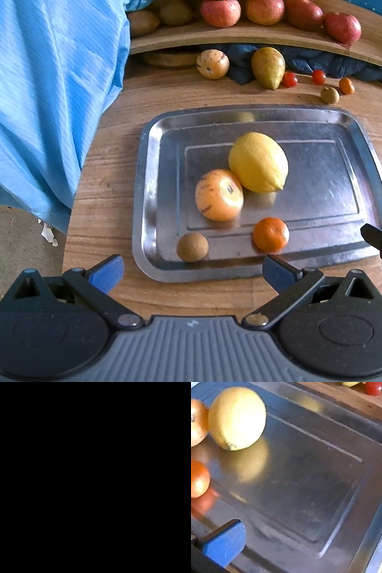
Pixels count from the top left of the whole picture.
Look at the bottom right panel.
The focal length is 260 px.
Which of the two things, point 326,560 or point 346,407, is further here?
point 346,407

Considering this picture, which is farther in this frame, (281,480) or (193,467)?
(281,480)

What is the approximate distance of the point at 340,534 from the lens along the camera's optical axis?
21.9cm

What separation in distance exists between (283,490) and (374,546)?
94mm

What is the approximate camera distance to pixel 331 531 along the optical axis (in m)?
0.220

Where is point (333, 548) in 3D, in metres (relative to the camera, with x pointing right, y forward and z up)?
(0.037, 0.211, -0.059)

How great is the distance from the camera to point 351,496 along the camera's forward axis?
23.9 centimetres

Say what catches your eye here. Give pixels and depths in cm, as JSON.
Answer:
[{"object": "lemon", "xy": [237, 418], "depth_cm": 23.4}, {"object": "tangerine", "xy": [192, 479], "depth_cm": 21.9}]

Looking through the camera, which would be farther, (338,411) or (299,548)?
(338,411)

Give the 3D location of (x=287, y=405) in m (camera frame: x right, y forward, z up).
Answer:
(0.000, 0.305, 0.085)

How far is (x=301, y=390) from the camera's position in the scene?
0.303m

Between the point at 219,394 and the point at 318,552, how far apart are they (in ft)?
0.554

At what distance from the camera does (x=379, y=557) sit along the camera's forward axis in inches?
7.67

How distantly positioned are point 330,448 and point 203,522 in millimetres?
145

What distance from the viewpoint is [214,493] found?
0.239 m

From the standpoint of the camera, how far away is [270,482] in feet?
0.810

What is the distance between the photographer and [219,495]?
0.782 feet
